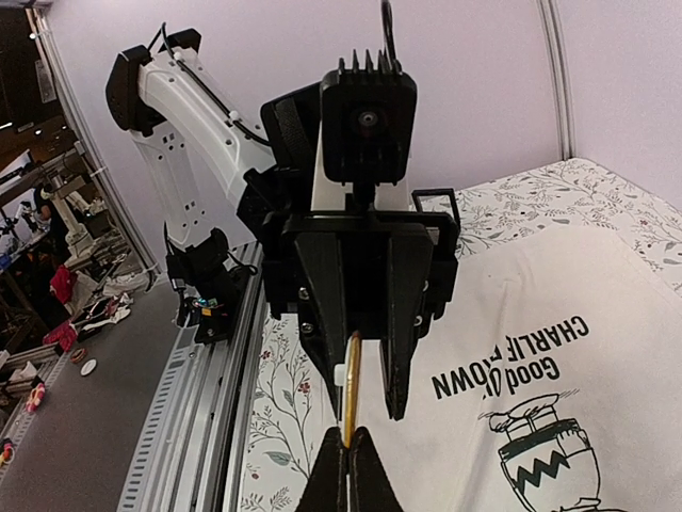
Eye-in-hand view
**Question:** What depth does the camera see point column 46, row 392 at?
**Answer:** 20.8 in.

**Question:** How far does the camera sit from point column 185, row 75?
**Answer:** 11.7 in.

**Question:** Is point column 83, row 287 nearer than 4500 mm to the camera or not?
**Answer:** Yes.

